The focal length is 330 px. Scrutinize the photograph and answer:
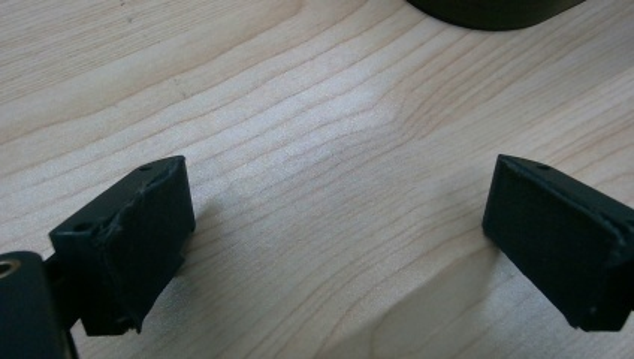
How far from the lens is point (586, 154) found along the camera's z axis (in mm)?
110

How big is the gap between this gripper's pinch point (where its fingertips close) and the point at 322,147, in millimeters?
15

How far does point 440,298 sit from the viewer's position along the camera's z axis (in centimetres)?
9.1

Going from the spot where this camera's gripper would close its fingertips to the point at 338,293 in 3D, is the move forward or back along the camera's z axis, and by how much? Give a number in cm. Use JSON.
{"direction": "back", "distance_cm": 2.0}

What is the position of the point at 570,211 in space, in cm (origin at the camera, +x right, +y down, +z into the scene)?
(5.0, 0.6, 6.3)

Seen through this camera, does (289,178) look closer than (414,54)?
Yes

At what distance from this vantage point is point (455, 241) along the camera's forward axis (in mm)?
97

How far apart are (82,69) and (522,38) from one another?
0.170m

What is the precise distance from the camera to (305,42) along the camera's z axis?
0.126 m

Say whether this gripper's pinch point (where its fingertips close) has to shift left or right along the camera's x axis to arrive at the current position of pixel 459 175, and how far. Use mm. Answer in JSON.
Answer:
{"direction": "right", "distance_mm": 37}

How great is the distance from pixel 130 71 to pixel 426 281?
125 millimetres

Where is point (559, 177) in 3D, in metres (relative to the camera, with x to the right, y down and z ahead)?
(0.055, -0.001, 0.073)

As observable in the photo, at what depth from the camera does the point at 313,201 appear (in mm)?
102

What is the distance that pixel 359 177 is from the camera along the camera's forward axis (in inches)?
4.13

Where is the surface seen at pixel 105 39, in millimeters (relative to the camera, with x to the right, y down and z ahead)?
(-83, -55, 125)

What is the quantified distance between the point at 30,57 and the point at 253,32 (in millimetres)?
84

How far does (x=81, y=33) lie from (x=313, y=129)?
0.331 feet

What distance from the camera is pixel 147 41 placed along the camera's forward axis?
0.125 metres

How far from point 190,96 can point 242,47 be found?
0.094 ft

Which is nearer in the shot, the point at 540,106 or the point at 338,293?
the point at 338,293

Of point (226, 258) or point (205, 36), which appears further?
point (205, 36)

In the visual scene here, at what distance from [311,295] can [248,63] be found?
8.6cm

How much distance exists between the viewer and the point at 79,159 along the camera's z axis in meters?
0.106

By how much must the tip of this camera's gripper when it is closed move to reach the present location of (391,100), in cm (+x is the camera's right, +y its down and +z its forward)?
(1.7, -3.0, 0.5)

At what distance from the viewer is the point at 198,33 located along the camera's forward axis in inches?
5.01
